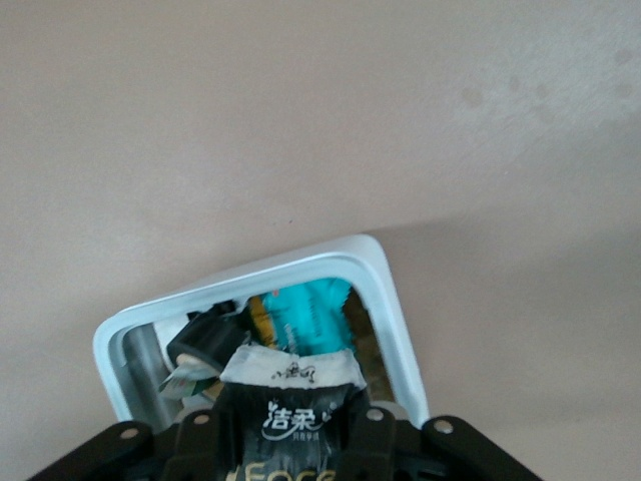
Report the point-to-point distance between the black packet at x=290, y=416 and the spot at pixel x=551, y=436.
~24.7 cm.

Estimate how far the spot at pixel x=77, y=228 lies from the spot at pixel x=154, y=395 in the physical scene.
~18.6 cm.

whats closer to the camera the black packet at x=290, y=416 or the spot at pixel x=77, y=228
The black packet at x=290, y=416.

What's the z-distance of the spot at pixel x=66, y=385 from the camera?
~35.5 cm.

